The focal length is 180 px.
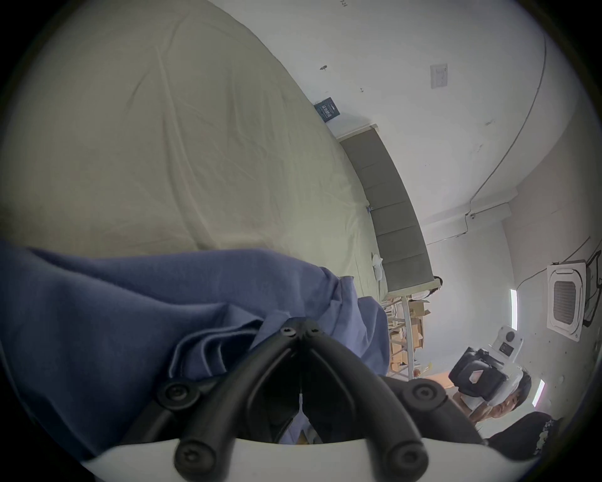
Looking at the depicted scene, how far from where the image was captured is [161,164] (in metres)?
0.090

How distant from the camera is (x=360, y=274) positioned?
519 mm

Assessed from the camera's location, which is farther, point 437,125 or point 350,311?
point 437,125

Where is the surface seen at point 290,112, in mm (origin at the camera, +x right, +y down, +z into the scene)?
(-27, -323, 370)

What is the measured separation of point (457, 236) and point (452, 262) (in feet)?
2.450

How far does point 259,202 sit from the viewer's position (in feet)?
0.595

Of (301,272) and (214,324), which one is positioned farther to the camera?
(301,272)

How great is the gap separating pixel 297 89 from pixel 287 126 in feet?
1.817

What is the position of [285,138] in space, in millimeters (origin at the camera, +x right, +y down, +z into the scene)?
(-28, -187, 289)

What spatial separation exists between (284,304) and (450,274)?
5.420 meters

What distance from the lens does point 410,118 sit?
1.041 meters

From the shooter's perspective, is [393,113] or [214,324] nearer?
[214,324]

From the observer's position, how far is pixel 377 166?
102.2 centimetres

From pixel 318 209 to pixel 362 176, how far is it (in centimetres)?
87.9

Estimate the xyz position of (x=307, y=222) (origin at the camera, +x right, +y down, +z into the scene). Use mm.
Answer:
(9, -29, 275)

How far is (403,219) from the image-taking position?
2.965 ft

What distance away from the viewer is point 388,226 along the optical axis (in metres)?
0.939

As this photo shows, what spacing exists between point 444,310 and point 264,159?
214.13 inches

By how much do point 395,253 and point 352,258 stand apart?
0.569 meters

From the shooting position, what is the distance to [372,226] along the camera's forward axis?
94.2 cm

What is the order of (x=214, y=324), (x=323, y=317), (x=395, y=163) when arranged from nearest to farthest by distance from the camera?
(x=214, y=324) → (x=323, y=317) → (x=395, y=163)

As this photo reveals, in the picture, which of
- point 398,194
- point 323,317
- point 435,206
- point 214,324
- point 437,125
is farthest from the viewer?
point 435,206

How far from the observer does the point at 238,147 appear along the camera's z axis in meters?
0.169
